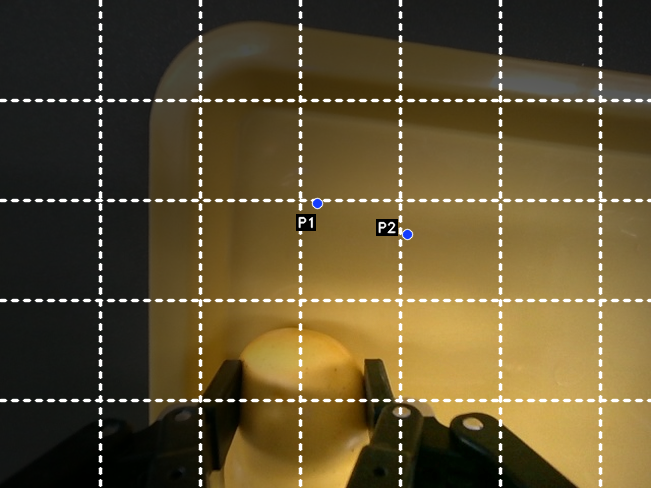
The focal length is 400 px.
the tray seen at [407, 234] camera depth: 17.1 centimetres
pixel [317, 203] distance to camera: 16.6 centimetres
